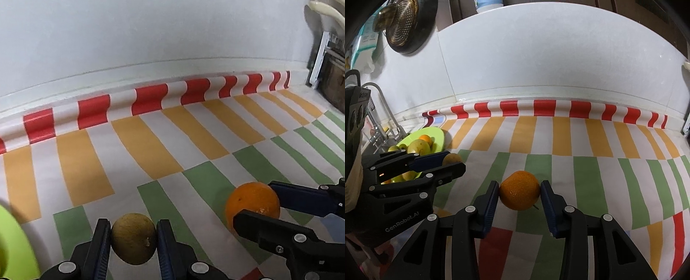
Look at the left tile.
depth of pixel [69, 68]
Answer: Roughly 22.9 cm.
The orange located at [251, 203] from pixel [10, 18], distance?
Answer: Roughly 27.0 cm.
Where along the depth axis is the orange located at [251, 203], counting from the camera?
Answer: Roughly 14.4 cm.
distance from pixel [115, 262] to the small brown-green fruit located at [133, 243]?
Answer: Roughly 5.5 cm.
